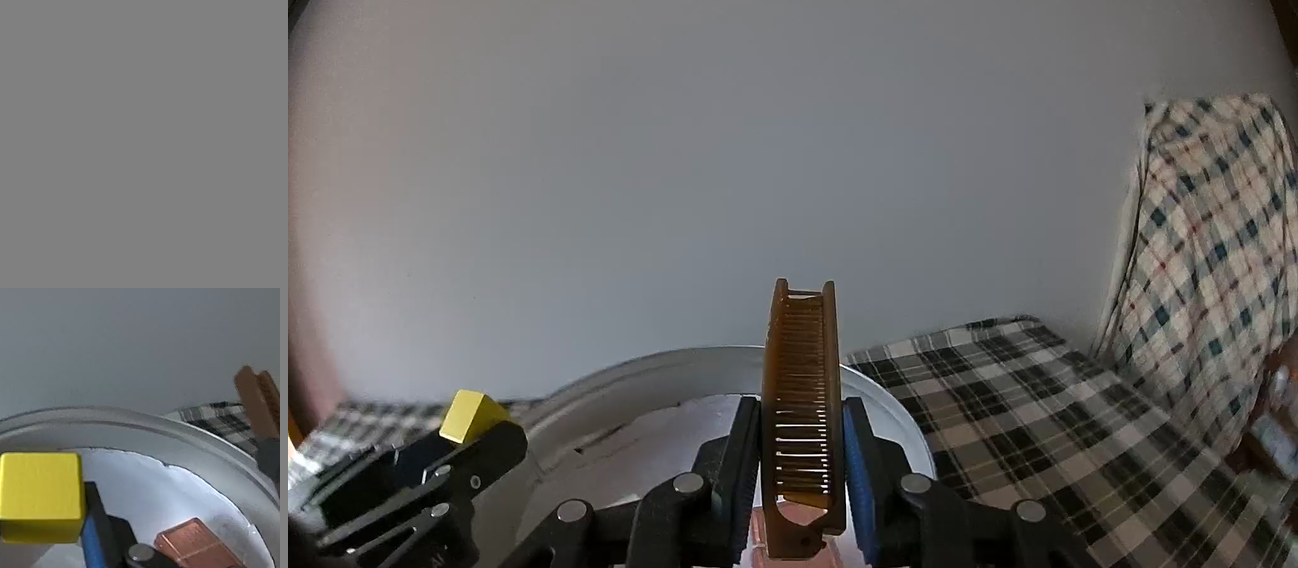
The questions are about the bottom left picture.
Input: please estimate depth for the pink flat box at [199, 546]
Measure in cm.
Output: 22.6 cm.
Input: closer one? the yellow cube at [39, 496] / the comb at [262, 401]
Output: The yellow cube sits closer.
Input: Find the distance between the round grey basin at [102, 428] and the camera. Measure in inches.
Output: The depth is 12.0 in.
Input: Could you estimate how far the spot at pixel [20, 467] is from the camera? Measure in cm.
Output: Somewhere near 9.5 cm.
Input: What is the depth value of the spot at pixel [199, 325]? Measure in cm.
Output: It's about 41.5 cm away.
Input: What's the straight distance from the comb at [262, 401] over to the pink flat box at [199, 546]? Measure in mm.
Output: Just about 113 mm.
